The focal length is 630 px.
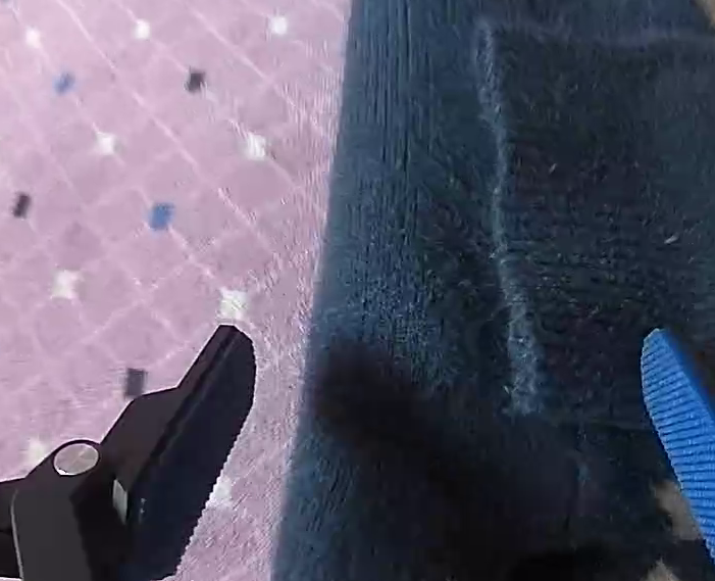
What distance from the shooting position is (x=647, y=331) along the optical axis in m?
0.126

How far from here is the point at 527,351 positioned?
0.124 meters

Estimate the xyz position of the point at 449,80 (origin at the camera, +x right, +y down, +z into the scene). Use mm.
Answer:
(21, -50, 143)

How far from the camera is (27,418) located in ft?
0.508

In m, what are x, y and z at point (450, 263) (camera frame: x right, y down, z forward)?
(0.019, -0.006, 0.132)

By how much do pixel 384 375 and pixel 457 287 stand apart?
24 millimetres

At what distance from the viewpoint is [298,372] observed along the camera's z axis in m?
0.160

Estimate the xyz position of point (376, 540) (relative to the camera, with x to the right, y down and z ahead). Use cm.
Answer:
(0.2, 4.9, 11.6)

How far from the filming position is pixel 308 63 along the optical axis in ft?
0.637

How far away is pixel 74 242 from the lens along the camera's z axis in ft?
0.573

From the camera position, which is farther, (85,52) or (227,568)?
(85,52)

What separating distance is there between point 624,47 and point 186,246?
0.133m

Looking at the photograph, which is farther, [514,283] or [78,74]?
[78,74]

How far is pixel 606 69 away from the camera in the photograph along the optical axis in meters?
0.146

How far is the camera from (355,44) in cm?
15.1

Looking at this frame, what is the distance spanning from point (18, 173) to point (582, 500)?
0.187 metres

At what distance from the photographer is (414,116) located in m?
0.141

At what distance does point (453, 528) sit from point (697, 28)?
0.503ft

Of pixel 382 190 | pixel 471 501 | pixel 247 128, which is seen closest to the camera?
pixel 471 501

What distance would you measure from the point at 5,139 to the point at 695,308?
8.48 inches

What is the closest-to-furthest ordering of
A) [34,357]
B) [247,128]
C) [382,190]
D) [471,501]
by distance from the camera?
[471,501] → [382,190] → [34,357] → [247,128]

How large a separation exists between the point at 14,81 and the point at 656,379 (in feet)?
0.733

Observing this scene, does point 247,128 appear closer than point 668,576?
No
